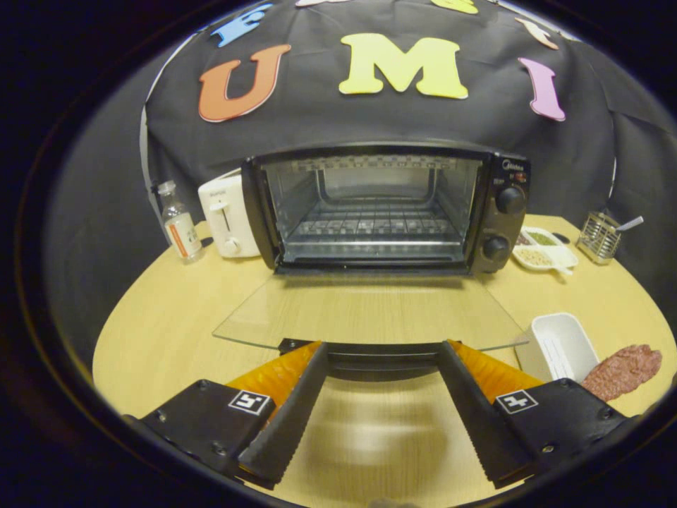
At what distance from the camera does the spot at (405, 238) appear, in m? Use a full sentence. From where the picture was taken, the spot at (405, 238) is about 0.311 meters away.
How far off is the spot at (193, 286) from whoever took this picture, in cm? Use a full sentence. From where the picture was taken, the spot at (193, 286) is about 35.2 centimeters away.
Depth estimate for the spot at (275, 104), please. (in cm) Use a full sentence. Relative to the camera, the spot at (275, 104) sits at a depth of 47.7 centimeters.
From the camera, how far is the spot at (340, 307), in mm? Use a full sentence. Seen from the camera, the spot at (340, 307) lies at a depth of 274 millimeters.
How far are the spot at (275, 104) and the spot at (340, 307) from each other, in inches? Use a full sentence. The spot at (275, 104) and the spot at (340, 307) are 24.3 inches apart.
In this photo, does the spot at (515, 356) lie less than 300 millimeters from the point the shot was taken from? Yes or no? Yes
